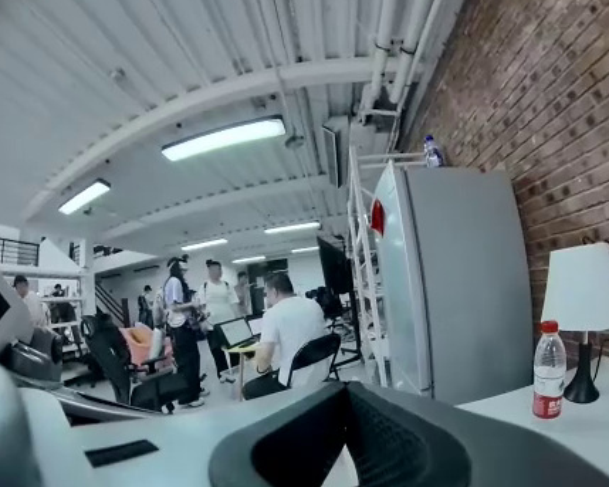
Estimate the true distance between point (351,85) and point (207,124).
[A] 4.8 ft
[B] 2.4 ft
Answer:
[A] 4.8 ft
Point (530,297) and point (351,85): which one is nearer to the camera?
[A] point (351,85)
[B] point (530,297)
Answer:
[B] point (530,297)
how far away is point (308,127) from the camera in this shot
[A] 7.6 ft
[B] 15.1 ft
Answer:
[A] 7.6 ft
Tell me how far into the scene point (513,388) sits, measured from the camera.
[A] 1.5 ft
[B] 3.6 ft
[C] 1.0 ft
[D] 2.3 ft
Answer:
[A] 1.5 ft
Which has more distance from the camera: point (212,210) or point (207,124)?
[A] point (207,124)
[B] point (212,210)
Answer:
[B] point (212,210)
